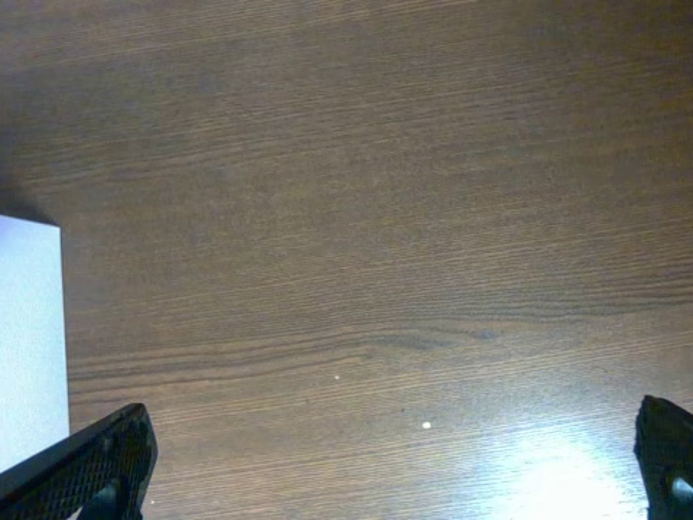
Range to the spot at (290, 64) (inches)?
roughly 15.2 in
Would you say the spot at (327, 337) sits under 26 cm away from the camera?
no
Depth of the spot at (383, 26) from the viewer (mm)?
roughly 385 mm
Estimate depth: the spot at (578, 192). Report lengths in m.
roughly 0.367 m
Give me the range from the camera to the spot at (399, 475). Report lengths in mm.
roughly 361 mm
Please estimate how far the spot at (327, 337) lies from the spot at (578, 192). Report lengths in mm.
roughly 233 mm
